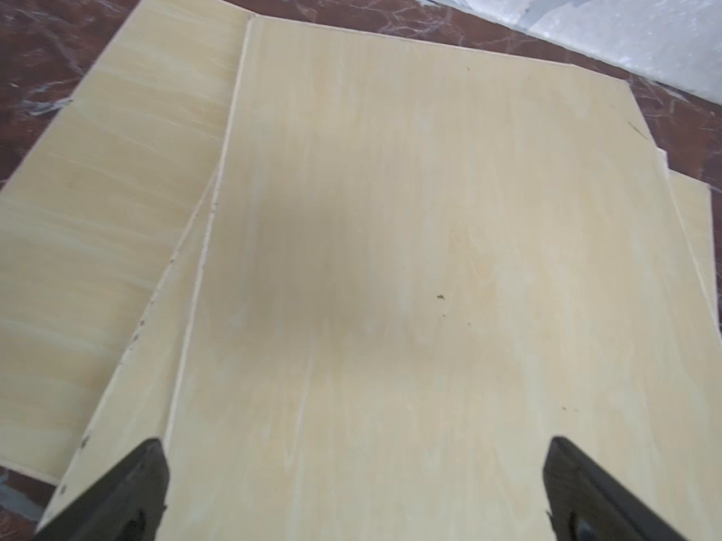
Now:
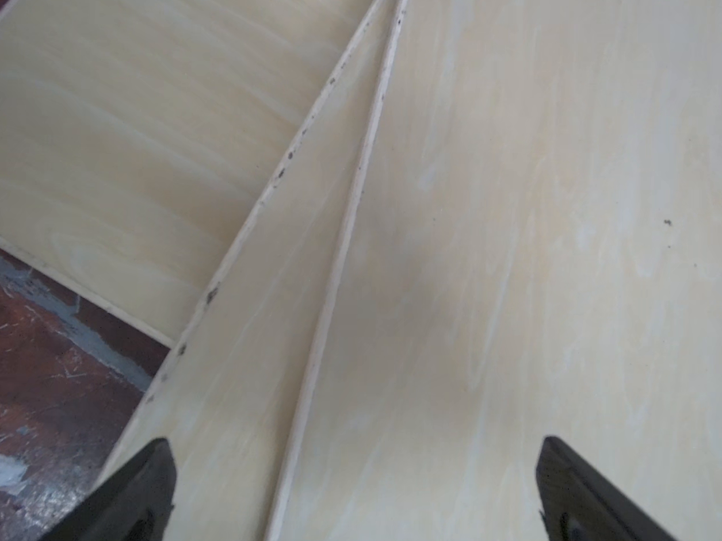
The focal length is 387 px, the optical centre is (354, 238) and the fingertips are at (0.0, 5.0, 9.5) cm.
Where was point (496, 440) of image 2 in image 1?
[311, 506]
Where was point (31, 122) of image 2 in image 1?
out of view
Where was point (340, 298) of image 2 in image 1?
[176, 421]
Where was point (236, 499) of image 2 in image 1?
out of view
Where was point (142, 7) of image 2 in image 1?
[43, 241]
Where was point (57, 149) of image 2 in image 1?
out of view
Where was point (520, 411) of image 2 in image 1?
[329, 477]
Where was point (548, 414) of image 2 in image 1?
[354, 474]
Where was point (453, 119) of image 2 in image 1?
[257, 268]
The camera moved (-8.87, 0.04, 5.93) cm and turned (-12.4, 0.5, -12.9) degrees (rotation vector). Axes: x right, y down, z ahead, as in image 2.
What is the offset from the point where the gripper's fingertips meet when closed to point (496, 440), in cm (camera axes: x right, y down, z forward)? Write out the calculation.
Match in image 1: (311, 506)
Lens distortion: small
Without the rotation = (311, 506) rotated by (12.4, -0.5, 12.9) degrees = (269, 383)
Parallax in x = 269 − 496 = -227 px
Pixels from centre = 269 − 354 = -85 px
Depth = (focal length × move right − pixels from centre × move ahead) ÷ parallax = (387 × (-8.87) − (-85) × 5.93) ÷ (-227) = (-3432.69 − (-504.05)) ÷ (-227) = -2928.64 ÷ (-227) = 12.9 cm
Right of the camera ≈ 4.7 cm
Down from the camera ≈ 6.3 cm
From the fingertips = (right, down, depth) − fingertips = (4.7, 6.3, 12.9) − (0.0, 5.0, 9.5) = (4.7, 1.3, 3.4) cm
If I closed now, would that point be between the fingertips? no
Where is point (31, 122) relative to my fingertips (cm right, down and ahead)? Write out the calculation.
Match in image 1: out of view, so can't triangulate
Depth ≈ 14.2 cm
Right of the camera ≈ -11.9 cm
Down from the camera ≈ -4.0 cm
From the fingertips = (right, down, depth) − fingertips = (-11.9, -4.0, 14.2) − (0.0, 5.0, 9.5) = (-11.9, -9.0, 4.7) cm
If I closed now, would that point be between the fingertips? no
